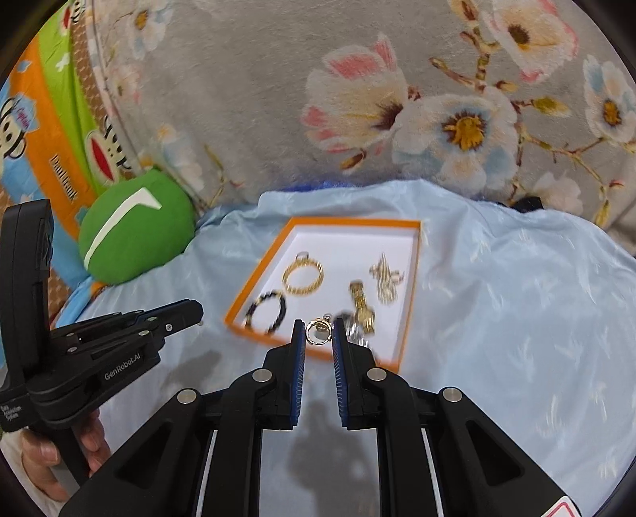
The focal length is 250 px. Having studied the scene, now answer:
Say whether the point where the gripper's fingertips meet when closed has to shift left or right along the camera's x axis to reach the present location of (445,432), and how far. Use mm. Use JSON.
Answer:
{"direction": "right", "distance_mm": 36}

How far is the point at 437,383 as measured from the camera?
0.191 metres

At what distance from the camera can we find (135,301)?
38.9 centimetres

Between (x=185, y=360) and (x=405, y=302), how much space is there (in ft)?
0.924

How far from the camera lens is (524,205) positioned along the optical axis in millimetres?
324

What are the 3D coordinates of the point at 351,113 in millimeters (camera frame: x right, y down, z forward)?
(48, -235, 321)

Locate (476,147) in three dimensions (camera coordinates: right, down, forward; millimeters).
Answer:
(241, -184, 289)

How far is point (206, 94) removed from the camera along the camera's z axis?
336mm

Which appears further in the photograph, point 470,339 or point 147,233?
point 147,233

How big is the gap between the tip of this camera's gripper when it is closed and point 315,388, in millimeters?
121

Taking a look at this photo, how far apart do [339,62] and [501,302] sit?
1.249 feet

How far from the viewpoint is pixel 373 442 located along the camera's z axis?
0.166m

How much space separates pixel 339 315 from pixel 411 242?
149 mm

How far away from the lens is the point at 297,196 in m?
0.430

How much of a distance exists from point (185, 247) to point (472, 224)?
0.586 m

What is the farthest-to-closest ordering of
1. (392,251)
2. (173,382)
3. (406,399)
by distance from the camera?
(392,251)
(173,382)
(406,399)

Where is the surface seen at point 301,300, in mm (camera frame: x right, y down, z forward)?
(-23, 42, 310)

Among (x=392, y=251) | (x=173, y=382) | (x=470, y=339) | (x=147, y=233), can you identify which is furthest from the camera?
(x=147, y=233)

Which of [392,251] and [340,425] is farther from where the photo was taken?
[392,251]

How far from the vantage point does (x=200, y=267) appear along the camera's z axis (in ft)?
1.351

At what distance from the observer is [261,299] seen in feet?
1.060

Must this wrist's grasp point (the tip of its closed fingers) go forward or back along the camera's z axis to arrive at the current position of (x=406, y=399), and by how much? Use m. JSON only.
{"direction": "back", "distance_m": 0.065}

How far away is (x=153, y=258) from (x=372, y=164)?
50.6 cm

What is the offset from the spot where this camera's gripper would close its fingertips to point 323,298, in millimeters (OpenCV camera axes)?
(4, 2, 175)

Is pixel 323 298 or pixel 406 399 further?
pixel 323 298

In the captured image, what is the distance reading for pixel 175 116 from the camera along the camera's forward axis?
14.97 inches

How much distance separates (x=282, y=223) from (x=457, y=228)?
11.53 inches
